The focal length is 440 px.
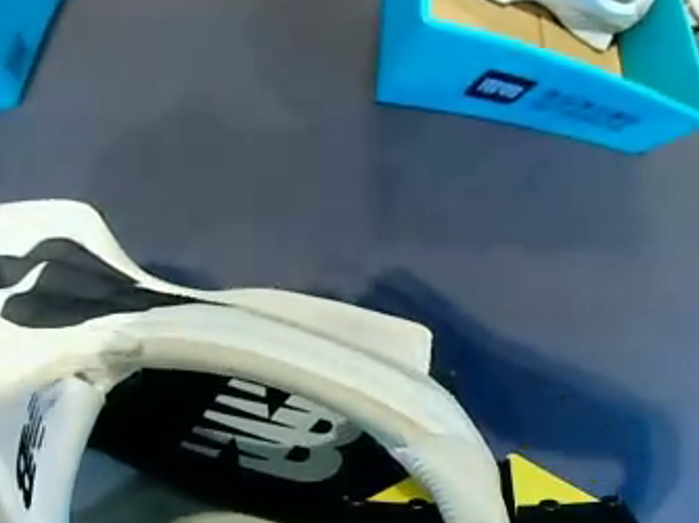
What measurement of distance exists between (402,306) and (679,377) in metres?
0.42

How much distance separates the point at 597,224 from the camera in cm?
47.2

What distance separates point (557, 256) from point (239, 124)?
0.37 m

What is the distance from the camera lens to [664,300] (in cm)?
48.3

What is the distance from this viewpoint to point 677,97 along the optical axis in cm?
41.7

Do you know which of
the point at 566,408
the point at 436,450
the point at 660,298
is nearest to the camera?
the point at 436,450

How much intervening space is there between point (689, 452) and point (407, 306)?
50.0 cm

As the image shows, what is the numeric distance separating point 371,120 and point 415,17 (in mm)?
131

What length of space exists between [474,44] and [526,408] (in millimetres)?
364

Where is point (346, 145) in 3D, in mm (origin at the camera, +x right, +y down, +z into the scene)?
(-7, -112, 423)

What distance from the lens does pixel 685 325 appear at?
0.49 m

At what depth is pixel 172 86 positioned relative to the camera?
1.302 ft

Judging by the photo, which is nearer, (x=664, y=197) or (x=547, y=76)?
(x=547, y=76)

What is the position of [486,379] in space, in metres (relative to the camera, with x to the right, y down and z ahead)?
(0.136, 0.120, 0.419)

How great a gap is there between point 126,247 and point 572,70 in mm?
428

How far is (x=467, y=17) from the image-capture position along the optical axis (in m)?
0.47

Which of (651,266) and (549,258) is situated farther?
(651,266)

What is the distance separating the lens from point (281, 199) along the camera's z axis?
0.41 metres

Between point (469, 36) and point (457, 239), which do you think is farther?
point (457, 239)

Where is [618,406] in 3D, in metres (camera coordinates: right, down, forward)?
(0.323, 0.181, 0.446)

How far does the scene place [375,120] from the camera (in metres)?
0.43

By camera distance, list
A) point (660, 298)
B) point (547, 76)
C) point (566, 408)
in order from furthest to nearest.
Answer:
point (660, 298) > point (566, 408) > point (547, 76)

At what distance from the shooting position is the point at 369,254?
16.29 inches
